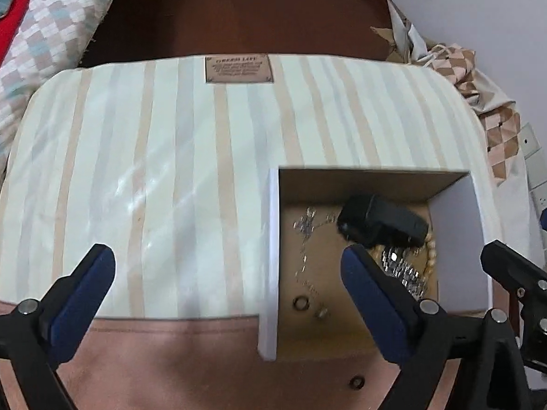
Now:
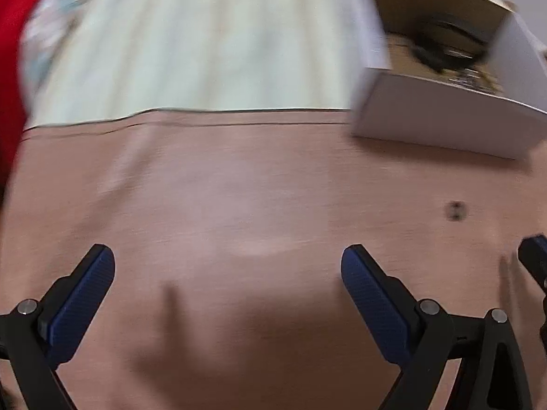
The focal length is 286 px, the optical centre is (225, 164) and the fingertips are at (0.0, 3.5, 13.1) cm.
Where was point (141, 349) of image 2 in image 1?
out of view
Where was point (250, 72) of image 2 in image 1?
[170, 280]
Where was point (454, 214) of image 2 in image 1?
[356, 383]
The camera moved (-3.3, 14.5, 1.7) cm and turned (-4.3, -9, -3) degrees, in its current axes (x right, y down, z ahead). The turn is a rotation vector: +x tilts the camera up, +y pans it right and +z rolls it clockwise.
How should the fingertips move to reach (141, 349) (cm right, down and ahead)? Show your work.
Same point in image 1: out of view, so can't triangulate
Depth by eye ≈ 14.4 cm
Right of the camera ≈ -5.2 cm
Down from the camera ≈ 11.5 cm
Offset = (right, down, depth) - fingertips = (-5.2, 11.5, 14.4) - (0.0, 3.5, 13.1) = (-5.2, 8.0, 1.3) cm
Between the fingers? no
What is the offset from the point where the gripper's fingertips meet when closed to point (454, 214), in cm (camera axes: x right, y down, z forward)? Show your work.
Same point in image 1: (356, 383)
Lens distortion: too large to triangulate
Depth by eye ≈ 14.6 cm
Right of the camera ≈ 15.5 cm
Down from the camera ≈ 3.4 cm
Offset = (right, down, depth) - fingertips = (15.5, 3.4, 14.6) - (0.0, 3.5, 13.1) = (15.5, -0.1, 1.5) cm
Between the fingers? no
